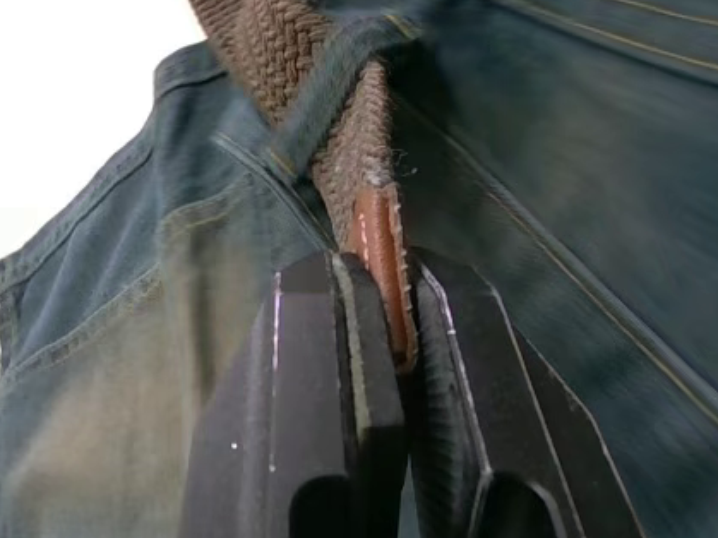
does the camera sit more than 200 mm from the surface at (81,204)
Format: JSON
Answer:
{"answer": true}
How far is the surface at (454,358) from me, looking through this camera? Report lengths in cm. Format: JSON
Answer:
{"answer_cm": 6.9}
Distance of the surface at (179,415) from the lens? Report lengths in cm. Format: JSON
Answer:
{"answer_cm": 23.2}
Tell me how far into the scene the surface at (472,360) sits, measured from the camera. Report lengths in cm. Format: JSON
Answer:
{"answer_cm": 6.9}
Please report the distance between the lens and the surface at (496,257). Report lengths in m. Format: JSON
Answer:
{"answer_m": 0.163}
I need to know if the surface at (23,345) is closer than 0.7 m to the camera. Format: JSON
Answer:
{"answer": true}
